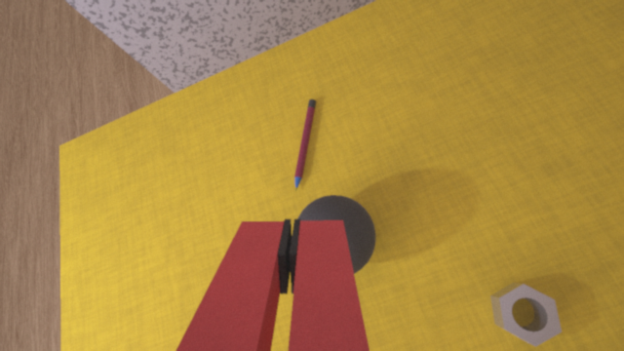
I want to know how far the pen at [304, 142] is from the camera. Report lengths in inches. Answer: Approximately 12.8 inches
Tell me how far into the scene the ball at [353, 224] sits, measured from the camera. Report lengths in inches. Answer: Approximately 9.0 inches
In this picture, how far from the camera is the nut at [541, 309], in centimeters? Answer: Approximately 22.8 centimeters
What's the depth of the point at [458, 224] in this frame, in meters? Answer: Approximately 0.272 meters
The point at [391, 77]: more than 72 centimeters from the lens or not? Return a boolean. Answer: False
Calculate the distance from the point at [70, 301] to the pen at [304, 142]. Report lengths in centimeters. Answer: Approximately 33.4 centimeters
